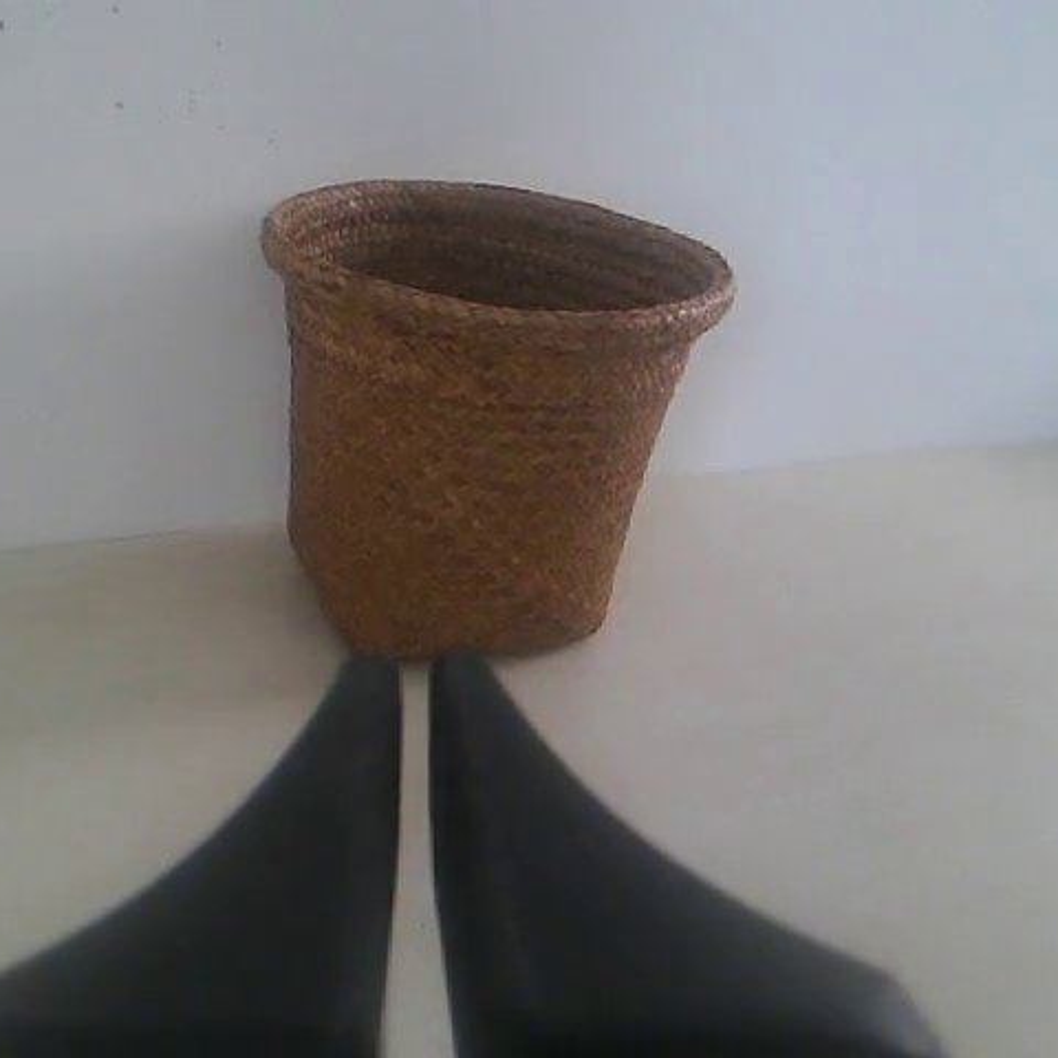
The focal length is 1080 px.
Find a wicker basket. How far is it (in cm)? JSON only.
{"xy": [494, 340], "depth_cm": 48.5}
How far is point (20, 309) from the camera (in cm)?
62.1
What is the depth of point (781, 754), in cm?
57.5
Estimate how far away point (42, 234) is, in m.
0.599
